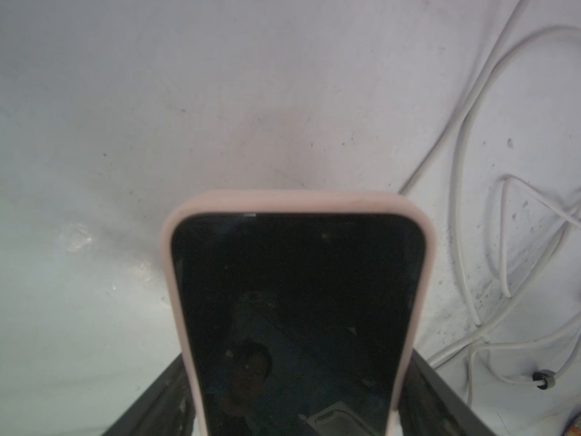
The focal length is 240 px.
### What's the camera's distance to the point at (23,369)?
10.6 cm, roughly.

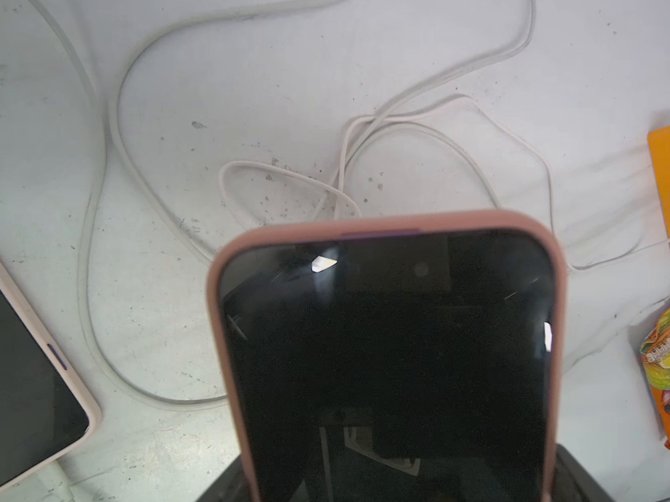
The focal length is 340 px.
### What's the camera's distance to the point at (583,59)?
35.7 cm, roughly.

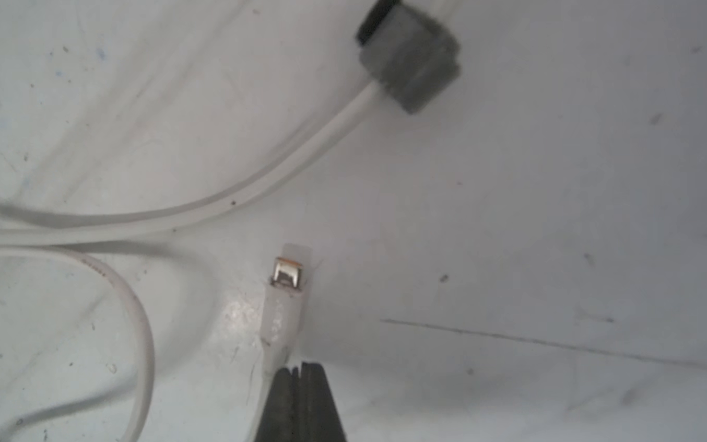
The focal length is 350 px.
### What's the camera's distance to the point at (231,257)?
10.1 cm, roughly.

